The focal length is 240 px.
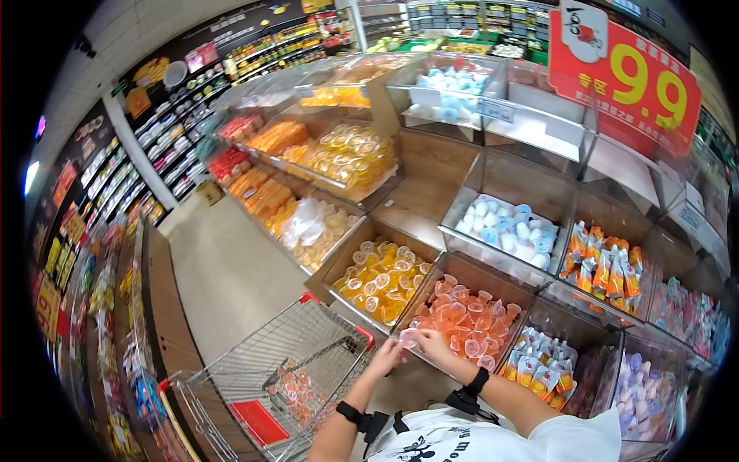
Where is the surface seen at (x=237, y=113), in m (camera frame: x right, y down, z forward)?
(-1.387, -1.036, 1.712)

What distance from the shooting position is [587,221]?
0.528 m

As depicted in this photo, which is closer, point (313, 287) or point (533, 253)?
point (533, 253)

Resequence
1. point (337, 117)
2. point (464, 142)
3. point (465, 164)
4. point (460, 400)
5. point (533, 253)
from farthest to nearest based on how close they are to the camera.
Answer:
point (337, 117)
point (465, 164)
point (464, 142)
point (533, 253)
point (460, 400)

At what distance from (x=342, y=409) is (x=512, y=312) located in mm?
556

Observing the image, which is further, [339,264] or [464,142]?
[339,264]

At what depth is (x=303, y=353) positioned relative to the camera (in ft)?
3.041

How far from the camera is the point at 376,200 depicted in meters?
0.895

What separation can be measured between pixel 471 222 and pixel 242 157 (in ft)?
5.321

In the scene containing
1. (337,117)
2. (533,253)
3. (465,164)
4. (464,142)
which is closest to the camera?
(533,253)

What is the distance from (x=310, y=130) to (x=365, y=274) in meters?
0.837

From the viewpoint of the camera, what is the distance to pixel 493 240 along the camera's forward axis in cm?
60.8

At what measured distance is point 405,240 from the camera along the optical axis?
2.725 ft

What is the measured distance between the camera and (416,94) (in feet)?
1.974

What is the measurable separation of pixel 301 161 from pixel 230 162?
3.608ft

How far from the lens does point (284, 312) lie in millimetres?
820

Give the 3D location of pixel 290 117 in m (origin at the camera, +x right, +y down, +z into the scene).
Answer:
(-0.536, -0.601, 1.159)

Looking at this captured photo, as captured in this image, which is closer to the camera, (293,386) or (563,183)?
(563,183)

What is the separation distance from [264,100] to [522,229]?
1.726m

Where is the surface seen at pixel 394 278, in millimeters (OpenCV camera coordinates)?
(30, 175, 754)

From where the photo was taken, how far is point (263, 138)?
43.72 inches

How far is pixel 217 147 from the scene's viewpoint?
6.907 feet

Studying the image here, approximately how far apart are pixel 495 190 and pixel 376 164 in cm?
43.5
